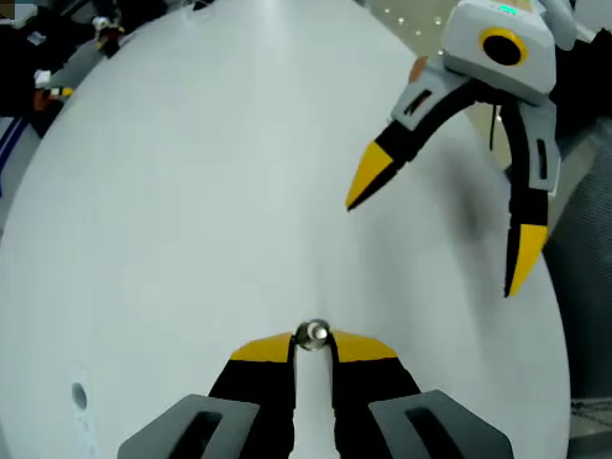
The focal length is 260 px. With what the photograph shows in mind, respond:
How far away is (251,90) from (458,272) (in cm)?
39.5

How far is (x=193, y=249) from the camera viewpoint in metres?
0.271

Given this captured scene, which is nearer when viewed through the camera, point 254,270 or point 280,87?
point 254,270

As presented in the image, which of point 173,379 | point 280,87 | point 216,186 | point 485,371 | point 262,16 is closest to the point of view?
point 485,371

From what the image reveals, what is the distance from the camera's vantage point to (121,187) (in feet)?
1.094

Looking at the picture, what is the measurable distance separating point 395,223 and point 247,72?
1.254 feet

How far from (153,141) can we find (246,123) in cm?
17.1

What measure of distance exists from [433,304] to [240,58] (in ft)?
1.788

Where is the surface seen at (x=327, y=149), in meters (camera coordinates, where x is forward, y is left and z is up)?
(0.305, -0.026, 0.097)

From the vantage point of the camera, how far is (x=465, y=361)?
0.185 meters

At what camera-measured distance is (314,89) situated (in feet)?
1.185

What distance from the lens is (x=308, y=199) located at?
278mm

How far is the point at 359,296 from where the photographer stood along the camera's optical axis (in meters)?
0.229

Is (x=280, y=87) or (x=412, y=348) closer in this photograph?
(x=412, y=348)

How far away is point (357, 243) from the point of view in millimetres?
250

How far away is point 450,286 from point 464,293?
0.65 inches

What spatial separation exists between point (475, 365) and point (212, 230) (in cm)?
30.4

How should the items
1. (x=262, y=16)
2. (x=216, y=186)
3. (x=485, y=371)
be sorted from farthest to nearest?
1. (x=262, y=16)
2. (x=216, y=186)
3. (x=485, y=371)

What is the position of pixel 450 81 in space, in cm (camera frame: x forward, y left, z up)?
(13.4, -9.7, 9.6)

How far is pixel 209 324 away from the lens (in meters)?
0.233

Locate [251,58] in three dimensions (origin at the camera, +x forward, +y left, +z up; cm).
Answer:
(44.0, 11.1, 34.3)

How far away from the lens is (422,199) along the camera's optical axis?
26.0 centimetres

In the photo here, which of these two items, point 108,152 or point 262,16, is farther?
point 262,16
